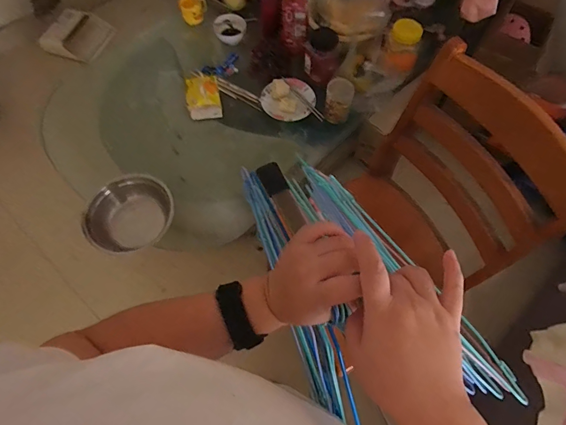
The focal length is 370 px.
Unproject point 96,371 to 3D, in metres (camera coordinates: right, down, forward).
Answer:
(-0.115, 0.098, 0.238)

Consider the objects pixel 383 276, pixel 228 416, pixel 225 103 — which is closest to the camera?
pixel 228 416

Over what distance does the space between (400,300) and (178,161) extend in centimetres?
94.8

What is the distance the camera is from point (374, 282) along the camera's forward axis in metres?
0.287

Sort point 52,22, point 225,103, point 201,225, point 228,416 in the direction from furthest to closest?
point 52,22 → point 225,103 → point 201,225 → point 228,416

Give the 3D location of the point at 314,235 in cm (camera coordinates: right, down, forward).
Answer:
(3.2, 2.2, 35.5)

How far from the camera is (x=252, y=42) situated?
4.321ft

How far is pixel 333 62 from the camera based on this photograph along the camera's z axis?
1.183 m

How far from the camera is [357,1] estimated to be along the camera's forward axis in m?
1.171

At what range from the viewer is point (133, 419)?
0.708 ft

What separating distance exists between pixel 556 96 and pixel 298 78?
903 mm

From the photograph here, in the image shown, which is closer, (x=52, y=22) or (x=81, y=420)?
(x=81, y=420)

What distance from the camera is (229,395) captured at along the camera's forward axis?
0.842ft

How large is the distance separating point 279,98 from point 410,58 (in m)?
0.442

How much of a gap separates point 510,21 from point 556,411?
1.308 metres

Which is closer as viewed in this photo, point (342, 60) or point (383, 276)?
point (383, 276)

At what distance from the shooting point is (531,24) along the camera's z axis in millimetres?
1251

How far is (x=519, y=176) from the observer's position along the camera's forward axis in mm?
679

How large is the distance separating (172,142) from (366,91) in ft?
2.030

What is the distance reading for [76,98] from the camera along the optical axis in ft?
4.251

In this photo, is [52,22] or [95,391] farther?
[52,22]

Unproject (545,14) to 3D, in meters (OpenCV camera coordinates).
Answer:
(0.914, -0.690, 1.212)

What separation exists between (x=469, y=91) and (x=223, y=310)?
2.058 feet
